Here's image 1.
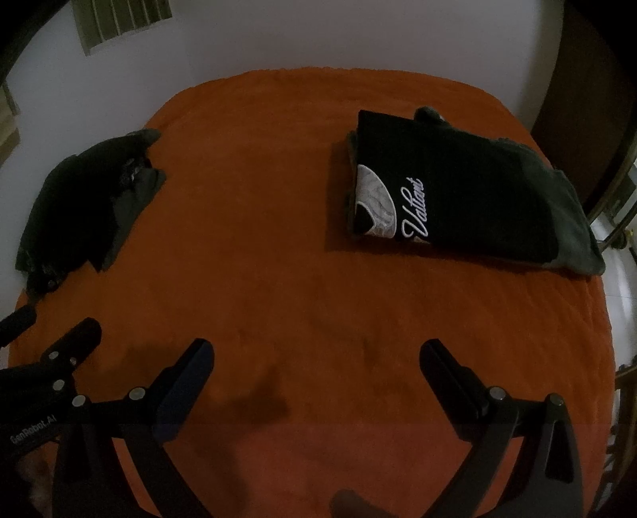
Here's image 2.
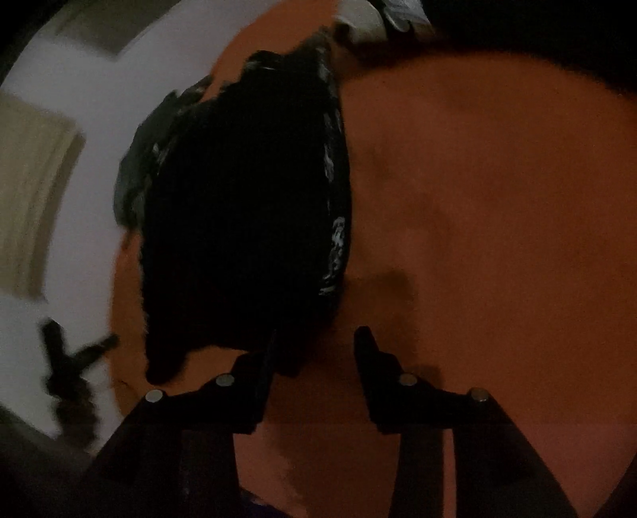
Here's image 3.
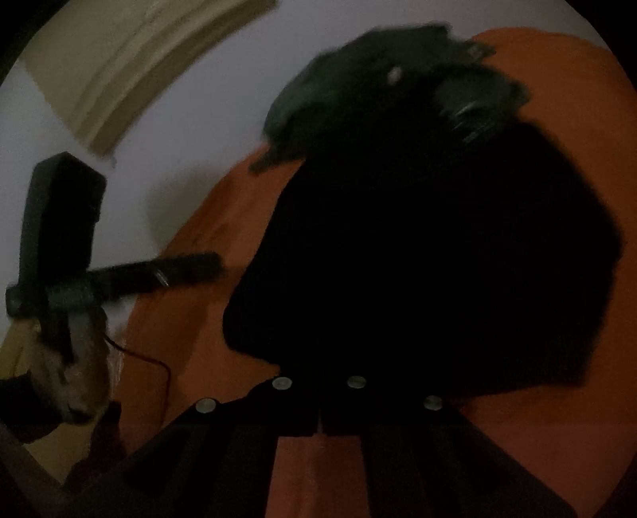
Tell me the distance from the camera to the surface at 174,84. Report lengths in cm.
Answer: approx. 36.5 cm
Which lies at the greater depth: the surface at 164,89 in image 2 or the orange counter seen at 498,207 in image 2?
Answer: the surface at 164,89 in image 2
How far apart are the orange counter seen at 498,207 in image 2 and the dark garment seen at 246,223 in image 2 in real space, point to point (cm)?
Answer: approx. 16.5 cm
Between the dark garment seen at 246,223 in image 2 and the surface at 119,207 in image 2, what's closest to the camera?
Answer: the dark garment seen at 246,223 in image 2
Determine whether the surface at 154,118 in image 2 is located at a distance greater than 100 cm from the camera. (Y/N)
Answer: N
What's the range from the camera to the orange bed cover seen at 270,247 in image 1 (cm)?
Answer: approx. 30.2 cm
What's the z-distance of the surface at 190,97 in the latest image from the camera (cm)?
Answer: approx. 40.6 cm
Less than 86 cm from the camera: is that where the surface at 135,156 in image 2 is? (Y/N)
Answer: Y
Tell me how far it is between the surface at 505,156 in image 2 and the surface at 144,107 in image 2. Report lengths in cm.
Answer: approx. 99.6 cm
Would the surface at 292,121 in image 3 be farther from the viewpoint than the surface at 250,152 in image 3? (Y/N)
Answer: N
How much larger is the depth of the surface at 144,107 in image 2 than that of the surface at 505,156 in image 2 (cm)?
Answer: approx. 45.1 cm
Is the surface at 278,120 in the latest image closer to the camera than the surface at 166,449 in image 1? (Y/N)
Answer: N
